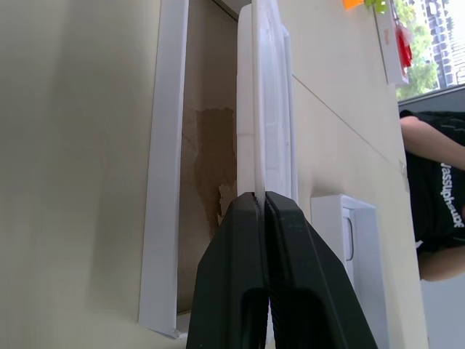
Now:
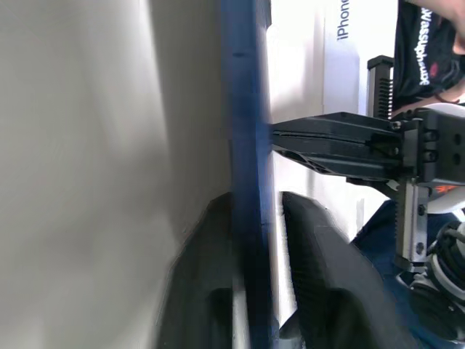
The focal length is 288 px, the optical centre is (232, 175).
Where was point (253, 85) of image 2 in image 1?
moved
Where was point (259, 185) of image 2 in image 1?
moved
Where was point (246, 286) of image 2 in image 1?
moved
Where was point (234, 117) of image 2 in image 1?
moved
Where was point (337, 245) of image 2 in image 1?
on the gripper
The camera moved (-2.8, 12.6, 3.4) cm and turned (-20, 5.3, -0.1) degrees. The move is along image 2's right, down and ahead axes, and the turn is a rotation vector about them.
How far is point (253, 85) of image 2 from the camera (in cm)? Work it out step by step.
Same point in image 1: it moved, so can't triangulate
Depth by eye ≈ 7.5 cm
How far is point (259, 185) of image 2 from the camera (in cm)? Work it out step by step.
Same point in image 1: it moved, so can't triangulate
Depth by eye ≈ 7.7 cm
